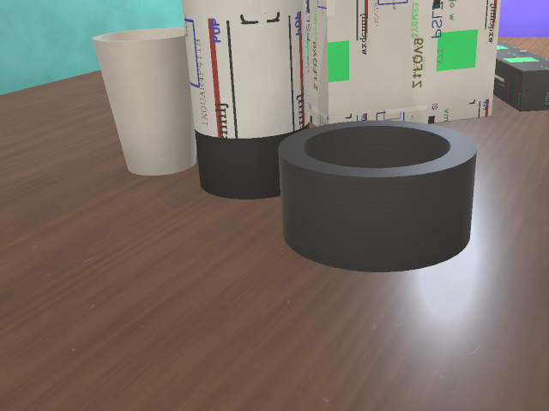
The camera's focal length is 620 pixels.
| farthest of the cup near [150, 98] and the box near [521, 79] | the box |
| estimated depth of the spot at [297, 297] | 28 cm |
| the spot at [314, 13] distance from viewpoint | 51 cm |
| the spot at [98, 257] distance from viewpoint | 32 cm |
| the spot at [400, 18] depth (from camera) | 49 cm |
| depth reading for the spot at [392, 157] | 36 cm |
